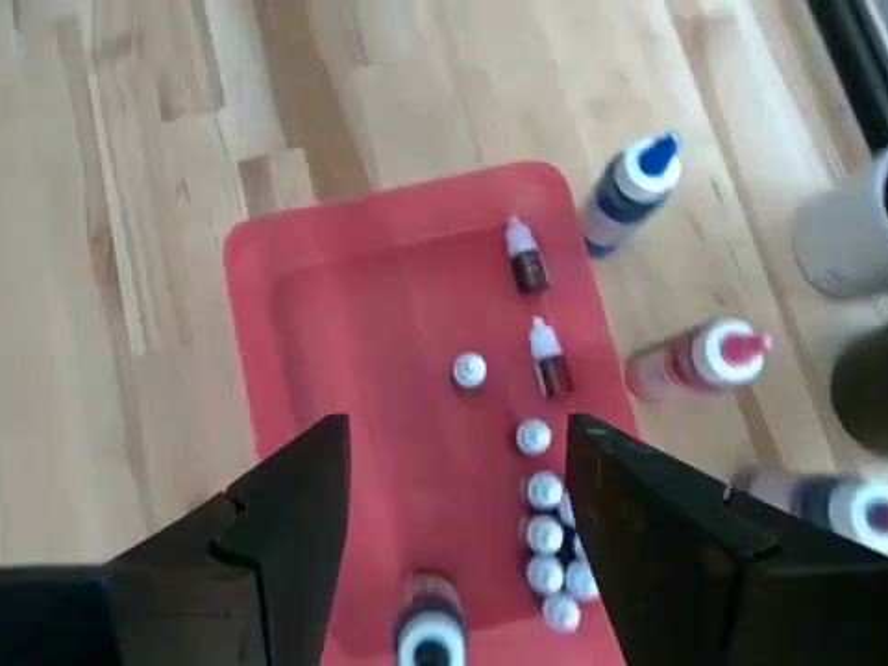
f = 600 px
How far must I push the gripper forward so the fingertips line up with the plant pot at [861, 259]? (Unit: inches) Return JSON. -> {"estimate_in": 9.0}
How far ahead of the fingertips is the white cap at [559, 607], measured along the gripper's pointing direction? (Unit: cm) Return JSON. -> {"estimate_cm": 13.9}
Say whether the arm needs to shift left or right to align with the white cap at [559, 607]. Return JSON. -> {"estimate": "right"}
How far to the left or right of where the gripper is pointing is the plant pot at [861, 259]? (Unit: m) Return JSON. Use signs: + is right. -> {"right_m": 0.239}
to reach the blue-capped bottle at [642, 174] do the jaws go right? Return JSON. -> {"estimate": true}
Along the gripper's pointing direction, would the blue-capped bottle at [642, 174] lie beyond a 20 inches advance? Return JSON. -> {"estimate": false}
